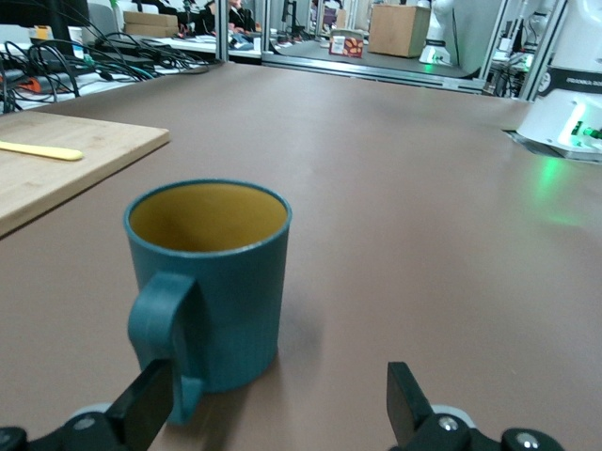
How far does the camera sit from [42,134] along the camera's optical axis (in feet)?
1.585

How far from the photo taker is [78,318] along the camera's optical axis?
231mm

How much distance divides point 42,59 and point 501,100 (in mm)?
1369

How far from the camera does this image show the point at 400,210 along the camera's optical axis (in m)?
0.415

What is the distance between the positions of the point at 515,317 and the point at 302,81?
1.118 m

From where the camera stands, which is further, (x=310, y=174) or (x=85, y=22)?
(x=85, y=22)

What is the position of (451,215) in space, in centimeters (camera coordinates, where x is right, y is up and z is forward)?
(16.9, 1.6, 41.5)

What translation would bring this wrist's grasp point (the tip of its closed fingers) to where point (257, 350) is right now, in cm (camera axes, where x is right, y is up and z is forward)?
(-1.4, -0.2, 2.8)

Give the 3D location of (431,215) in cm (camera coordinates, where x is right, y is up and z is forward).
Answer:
(14.3, 1.6, 41.0)

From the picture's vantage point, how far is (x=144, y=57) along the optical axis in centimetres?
115.3

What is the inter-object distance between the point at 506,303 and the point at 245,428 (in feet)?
0.718

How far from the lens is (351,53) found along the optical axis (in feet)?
7.627

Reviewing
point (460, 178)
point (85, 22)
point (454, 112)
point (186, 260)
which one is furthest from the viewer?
point (85, 22)

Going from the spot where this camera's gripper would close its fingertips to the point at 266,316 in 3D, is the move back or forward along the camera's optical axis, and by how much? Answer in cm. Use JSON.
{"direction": "forward", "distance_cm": 2.1}

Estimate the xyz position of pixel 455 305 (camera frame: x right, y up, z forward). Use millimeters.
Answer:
(115, -58, 275)

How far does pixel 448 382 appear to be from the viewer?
8.37 inches

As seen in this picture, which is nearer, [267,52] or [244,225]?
[244,225]

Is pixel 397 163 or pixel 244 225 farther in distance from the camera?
pixel 397 163

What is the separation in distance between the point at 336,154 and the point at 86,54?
81.4cm

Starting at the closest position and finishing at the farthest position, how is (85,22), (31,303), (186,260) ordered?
(186,260), (31,303), (85,22)

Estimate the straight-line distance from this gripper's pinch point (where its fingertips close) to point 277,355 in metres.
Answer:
0.058

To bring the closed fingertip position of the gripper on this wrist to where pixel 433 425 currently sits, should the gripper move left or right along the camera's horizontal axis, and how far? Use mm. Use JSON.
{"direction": "right", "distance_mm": 47}

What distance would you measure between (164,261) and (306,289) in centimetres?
14.5

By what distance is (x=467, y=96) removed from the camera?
1.280 meters

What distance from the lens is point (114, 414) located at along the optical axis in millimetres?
112

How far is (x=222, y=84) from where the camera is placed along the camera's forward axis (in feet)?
3.373

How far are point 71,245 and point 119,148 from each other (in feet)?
0.682
